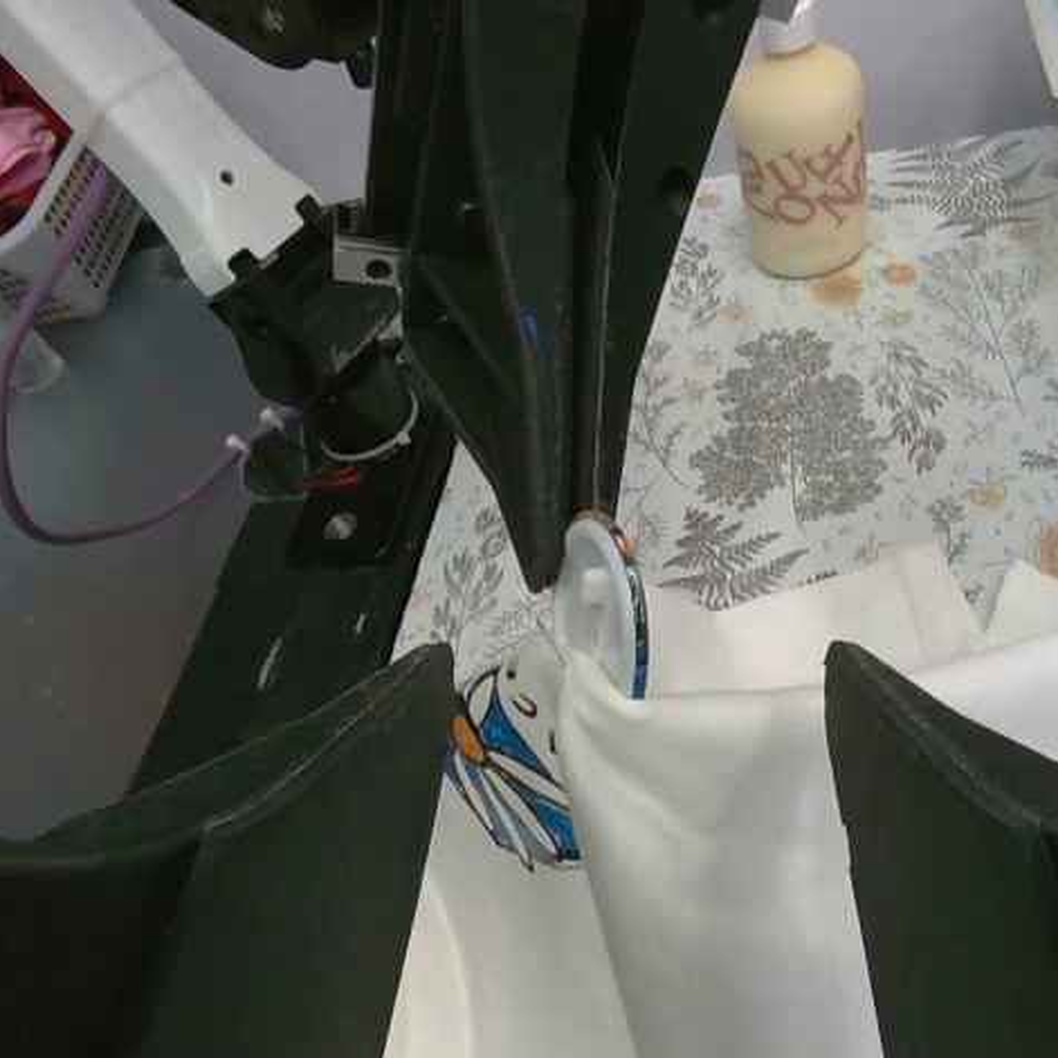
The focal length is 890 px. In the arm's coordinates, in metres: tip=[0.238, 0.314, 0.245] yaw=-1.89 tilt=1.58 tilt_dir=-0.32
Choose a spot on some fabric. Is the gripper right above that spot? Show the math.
Fabric: pixel (701, 791)
Where the gripper would land: (637, 662)
Gap right in the image ≈ 0.007 m
Gap up in the image ≈ -0.015 m
Image right, in the arm's axes = (cos(yaw), sin(yaw)) = (cos(-1.89), sin(-1.89)) = (-0.314, -0.949)
Image up, in the arm's axes = (-sin(yaw), cos(yaw)) = (0.949, -0.314)
Move = gap right · image right + gap up · image up = 0.007 · (-0.314, -0.949) + (-0.015) · (0.949, -0.314) = (-0.016, -0.002) m
New position = tip + move = (0.238, 0.314) + (-0.016, -0.002) = (0.222, 0.312) m
Length of the move = √((-0.016)² + (-0.002)²) = 0.016 m
Lined up (within 0.02 m)? 0.016 < 0.02, so yes
